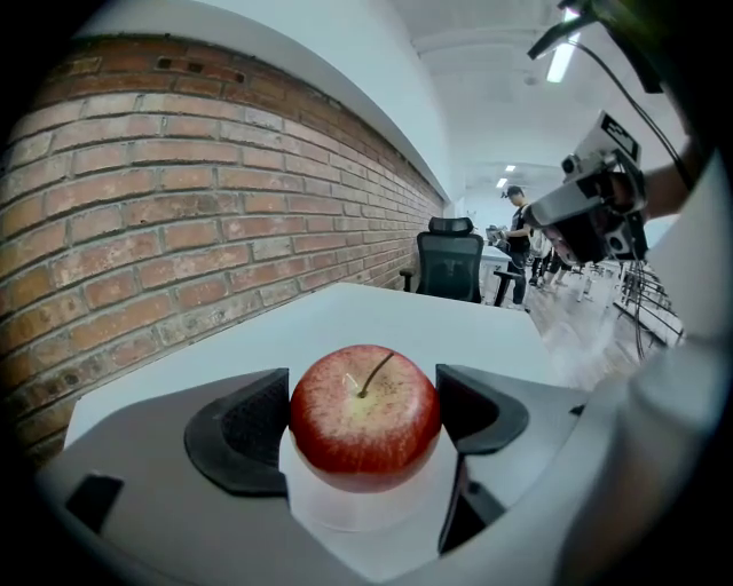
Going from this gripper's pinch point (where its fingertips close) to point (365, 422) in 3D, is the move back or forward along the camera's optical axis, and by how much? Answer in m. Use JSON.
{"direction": "back", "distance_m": 0.037}

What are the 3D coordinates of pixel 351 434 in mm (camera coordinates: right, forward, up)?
(-7, 69, -69)

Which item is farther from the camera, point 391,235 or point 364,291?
point 391,235

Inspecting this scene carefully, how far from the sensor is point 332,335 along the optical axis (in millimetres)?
316

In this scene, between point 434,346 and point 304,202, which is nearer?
point 434,346

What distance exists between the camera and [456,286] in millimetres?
1161

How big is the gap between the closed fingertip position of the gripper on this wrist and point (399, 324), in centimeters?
23.8

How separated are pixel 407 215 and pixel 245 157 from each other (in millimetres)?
1067

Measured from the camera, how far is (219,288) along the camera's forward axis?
0.982ft

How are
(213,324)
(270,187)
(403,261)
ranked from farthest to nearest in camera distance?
1. (403,261)
2. (270,187)
3. (213,324)

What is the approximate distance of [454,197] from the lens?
100.40 inches

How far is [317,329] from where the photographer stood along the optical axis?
1.107 ft

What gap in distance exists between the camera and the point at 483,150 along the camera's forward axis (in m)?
2.03

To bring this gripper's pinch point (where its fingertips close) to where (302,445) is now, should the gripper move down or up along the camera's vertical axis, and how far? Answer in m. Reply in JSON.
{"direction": "down", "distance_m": 0.028}

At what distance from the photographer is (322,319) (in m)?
0.37

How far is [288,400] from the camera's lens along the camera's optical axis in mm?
93

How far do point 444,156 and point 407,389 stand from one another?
2.45m

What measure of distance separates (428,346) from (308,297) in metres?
0.36

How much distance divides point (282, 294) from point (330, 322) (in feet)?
0.58

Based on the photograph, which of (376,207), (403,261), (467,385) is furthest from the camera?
(403,261)

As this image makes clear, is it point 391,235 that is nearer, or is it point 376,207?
point 376,207

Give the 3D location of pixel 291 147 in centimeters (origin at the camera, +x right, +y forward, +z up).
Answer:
(-20.3, 36.8, 39.3)

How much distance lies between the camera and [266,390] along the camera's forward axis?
0.08 metres

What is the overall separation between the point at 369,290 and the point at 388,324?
208 mm

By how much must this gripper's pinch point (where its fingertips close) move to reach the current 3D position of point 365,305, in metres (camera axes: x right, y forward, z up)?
(-0.009, 0.326, 0.018)

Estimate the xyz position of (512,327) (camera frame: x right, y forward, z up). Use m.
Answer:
(0.297, 0.286, -0.075)

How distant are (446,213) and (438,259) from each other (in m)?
2.01
